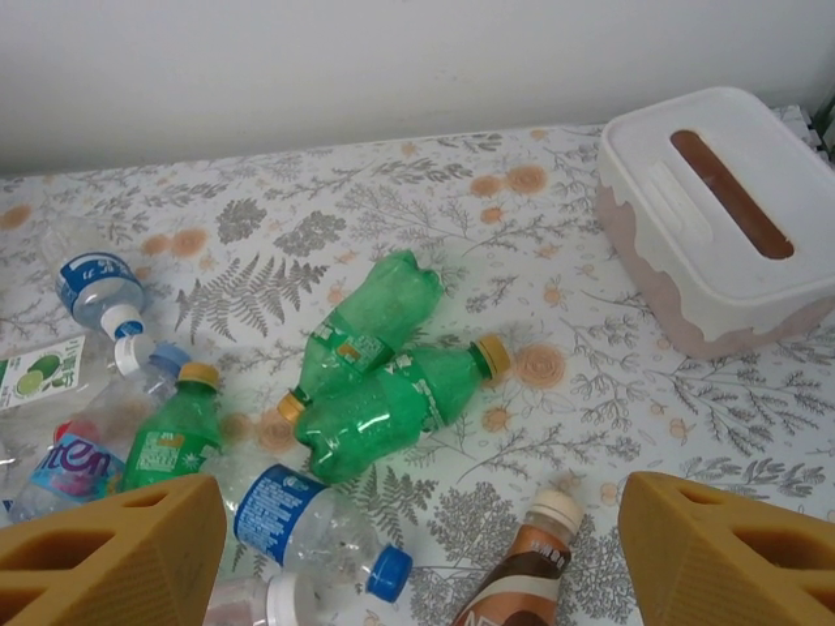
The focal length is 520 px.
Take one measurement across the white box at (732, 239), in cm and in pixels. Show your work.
True size ≈ 20.1 cm
Opposite edges: (682, 97), (768, 341)
Size in pixels = √((768 - 682)² + (341 - 97)²) = 259 px
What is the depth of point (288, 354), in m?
0.454
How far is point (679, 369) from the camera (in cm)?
38.5
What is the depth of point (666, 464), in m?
0.352
